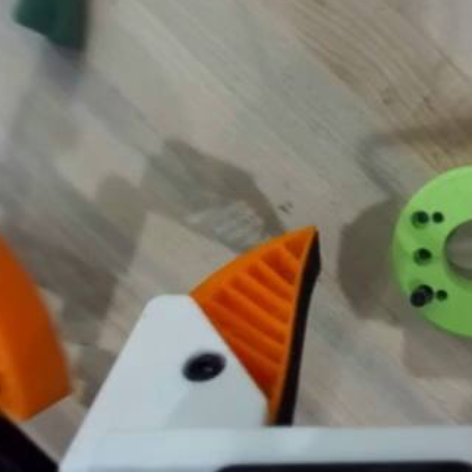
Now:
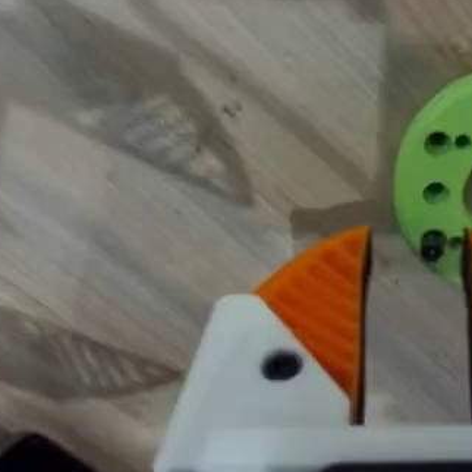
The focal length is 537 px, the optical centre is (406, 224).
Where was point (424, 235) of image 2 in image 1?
[416, 289]
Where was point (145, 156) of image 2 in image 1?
[229, 242]
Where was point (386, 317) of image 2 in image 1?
[401, 366]
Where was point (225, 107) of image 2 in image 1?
[280, 206]
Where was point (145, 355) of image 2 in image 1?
hidden
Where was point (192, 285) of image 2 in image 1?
hidden
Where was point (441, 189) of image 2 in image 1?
[428, 255]
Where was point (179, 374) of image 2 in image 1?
hidden
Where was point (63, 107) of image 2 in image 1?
[180, 212]
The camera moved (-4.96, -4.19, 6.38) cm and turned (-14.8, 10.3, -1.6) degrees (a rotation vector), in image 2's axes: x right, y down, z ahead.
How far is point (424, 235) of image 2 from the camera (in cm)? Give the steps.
Match in image 1: (416, 289)
Lens distortion: small
With the camera's turn undone = (416, 289) rotated by (14.8, -10.3, 1.6) degrees = (318, 148)
Parallax in x = 318 − 424 = -106 px
Pixels from centre = 318 − 406 = -88 px
Depth = (focal length × move right − pixels from centre × move ahead) ÷ parallax = (537 × (-4.96) − (-88) × 6.38) ÷ (-106) = (-2663.52 − (-561.44)) ÷ (-106) = -2102.08 ÷ (-106) = 19.8 cm
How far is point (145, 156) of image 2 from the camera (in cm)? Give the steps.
Match in image 1: (229, 242)
Lens distortion: small
With the camera's turn undone = (229, 242) rotated by (14.8, -10.3, 1.6) degrees = (108, 89)
Parallax in y = 89 − 156 = -67 px
Pixels from centre = 89 − 224 = -135 px
Depth = (focal length × move down − pixels from centre × move ahead) ÷ parallax = (537 × (-4.19) − (-135) × 6.38) ÷ (-67) = (-2250.03 − (-861.3)) ÷ (-67) = -1388.73 ÷ (-67) = 20.7 cm
